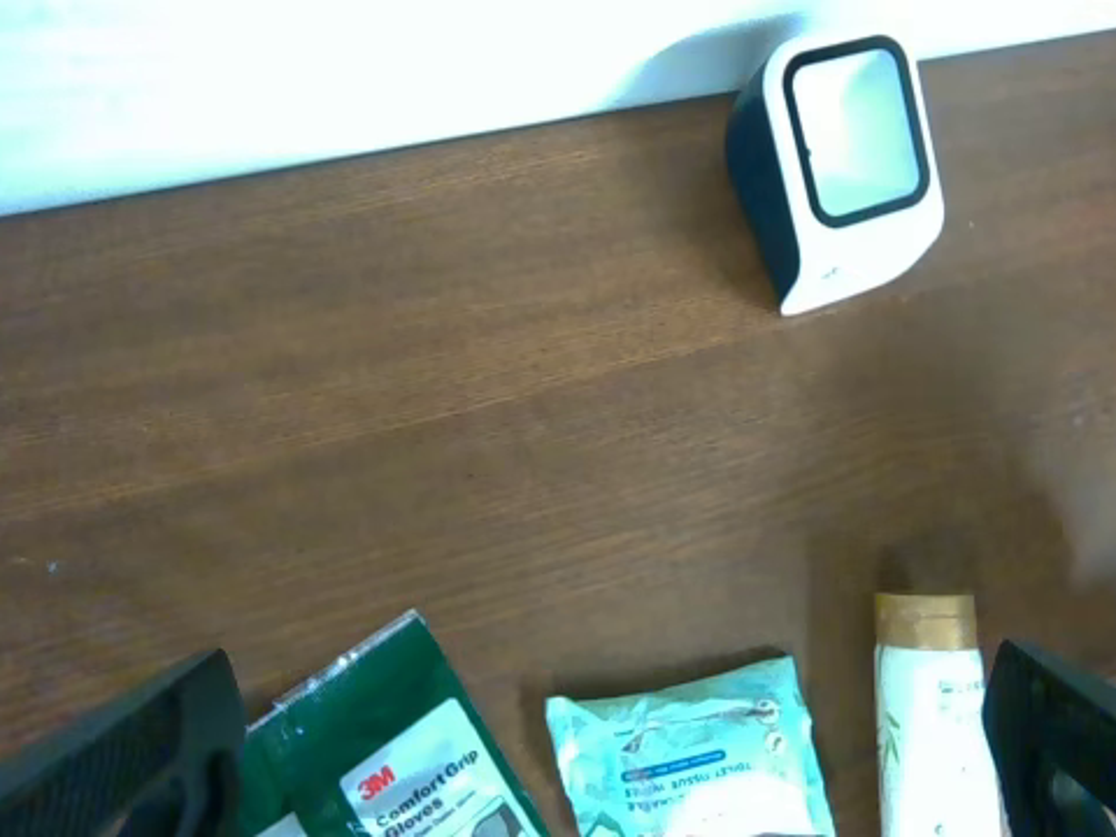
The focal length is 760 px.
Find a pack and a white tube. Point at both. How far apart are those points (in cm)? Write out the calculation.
Pack: pixel (687, 759), depth ≈ 34.0 cm
White tube: pixel (938, 780), depth ≈ 35.5 cm
Gap across the image ≈ 12.2 cm
Depth gap = 35.5 − 34.0 = 1.5 cm
Distance = √(gap across the image² + depth gap²) = √(12.2² + 1.5²) = 12.3 cm
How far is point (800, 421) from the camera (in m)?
0.419
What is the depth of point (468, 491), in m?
0.377
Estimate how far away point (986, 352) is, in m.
0.453
